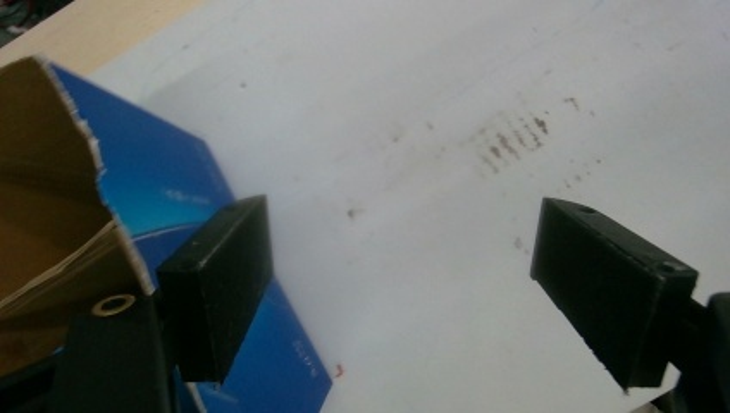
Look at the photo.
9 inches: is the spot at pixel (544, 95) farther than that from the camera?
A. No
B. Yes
B. Yes
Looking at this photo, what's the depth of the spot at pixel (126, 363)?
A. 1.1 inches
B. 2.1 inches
B. 2.1 inches
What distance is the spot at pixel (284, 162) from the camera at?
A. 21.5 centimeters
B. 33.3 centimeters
B. 33.3 centimeters
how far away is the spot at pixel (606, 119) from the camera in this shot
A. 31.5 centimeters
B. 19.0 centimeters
A. 31.5 centimeters
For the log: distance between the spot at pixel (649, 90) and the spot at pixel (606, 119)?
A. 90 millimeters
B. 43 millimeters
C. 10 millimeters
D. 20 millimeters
B. 43 millimeters
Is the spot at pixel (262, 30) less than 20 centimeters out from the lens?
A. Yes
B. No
B. No
